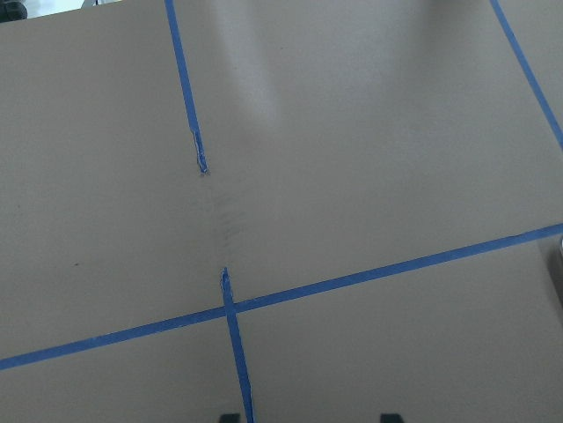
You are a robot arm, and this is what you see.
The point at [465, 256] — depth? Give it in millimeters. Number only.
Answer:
422
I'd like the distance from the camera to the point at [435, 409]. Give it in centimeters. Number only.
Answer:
38
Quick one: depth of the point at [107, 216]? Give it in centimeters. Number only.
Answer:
44
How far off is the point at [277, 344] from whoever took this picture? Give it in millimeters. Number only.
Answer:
399
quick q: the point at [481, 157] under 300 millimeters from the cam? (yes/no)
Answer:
No.
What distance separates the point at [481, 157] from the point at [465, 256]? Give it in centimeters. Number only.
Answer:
12
